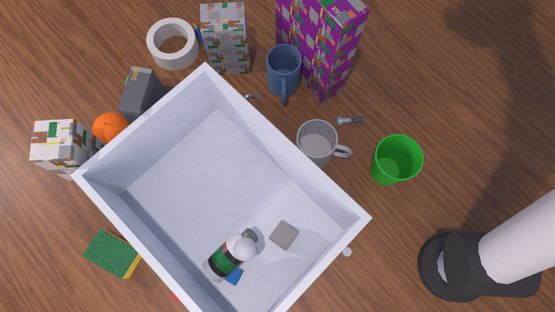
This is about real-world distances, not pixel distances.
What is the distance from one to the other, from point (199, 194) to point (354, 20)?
44.8cm

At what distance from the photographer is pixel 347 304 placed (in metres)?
0.768

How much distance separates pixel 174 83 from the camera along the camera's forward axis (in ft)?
2.964

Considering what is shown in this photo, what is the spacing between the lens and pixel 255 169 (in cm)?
84.2

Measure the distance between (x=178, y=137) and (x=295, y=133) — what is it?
0.811ft

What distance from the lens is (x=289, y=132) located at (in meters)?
0.870

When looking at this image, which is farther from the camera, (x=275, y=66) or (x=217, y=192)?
(x=275, y=66)

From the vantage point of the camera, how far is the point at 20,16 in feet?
3.125

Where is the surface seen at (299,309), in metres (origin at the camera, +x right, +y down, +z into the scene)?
(0.042, 0.292, 0.765)

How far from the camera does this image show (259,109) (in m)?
0.886

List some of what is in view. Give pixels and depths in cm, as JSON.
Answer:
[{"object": "ball", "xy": [244, 249], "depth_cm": 66.2}, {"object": "box", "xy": [225, 37], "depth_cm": 77.2}, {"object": "cube", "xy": [283, 235], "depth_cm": 76.1}]

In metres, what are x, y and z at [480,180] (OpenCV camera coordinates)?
(0.425, 0.051, 0.841)

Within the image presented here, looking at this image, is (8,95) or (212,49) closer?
(212,49)

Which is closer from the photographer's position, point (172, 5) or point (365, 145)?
point (365, 145)

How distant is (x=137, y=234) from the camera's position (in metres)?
0.664

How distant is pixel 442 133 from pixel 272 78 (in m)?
0.386

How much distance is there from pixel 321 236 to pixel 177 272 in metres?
0.284

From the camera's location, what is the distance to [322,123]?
803 millimetres
